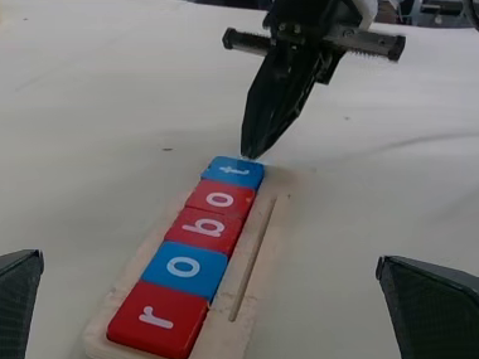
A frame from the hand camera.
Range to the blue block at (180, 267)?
Close to 22.3cm.
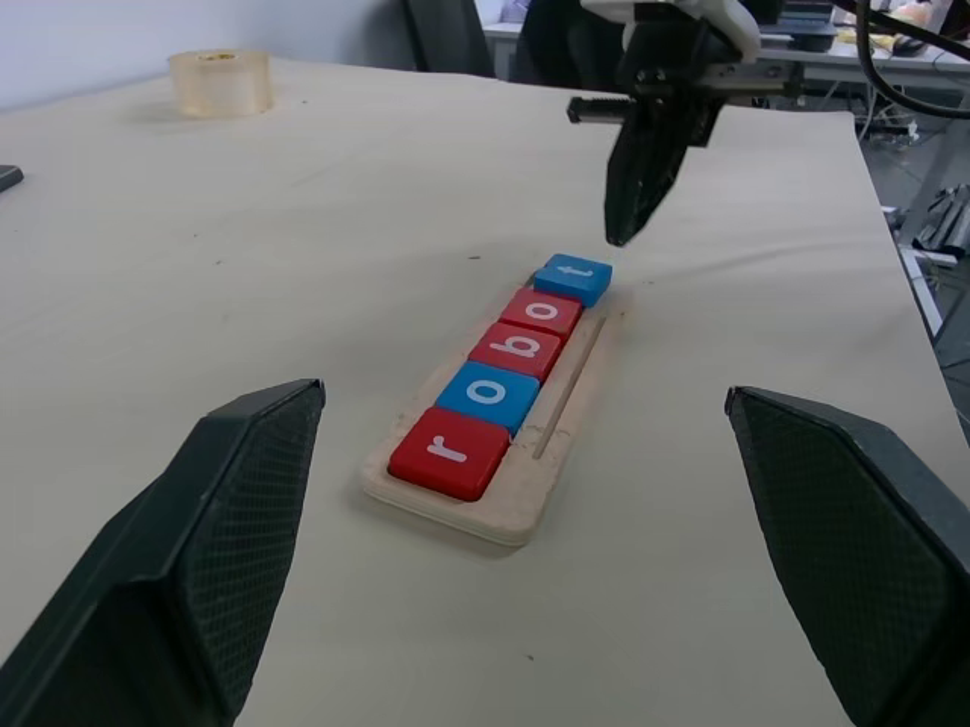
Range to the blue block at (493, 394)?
Close to 20.9cm.
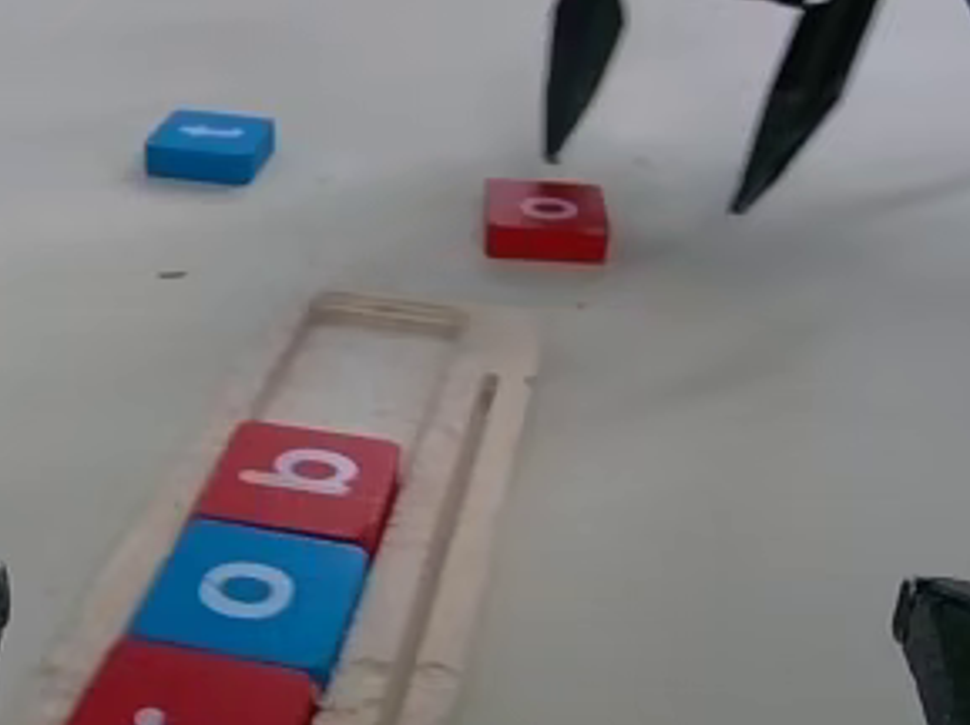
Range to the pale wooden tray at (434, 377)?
Close to 26.7cm.
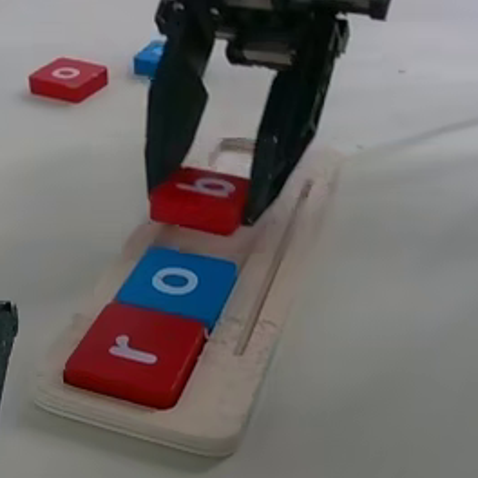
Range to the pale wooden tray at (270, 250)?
Close to 23.2cm.
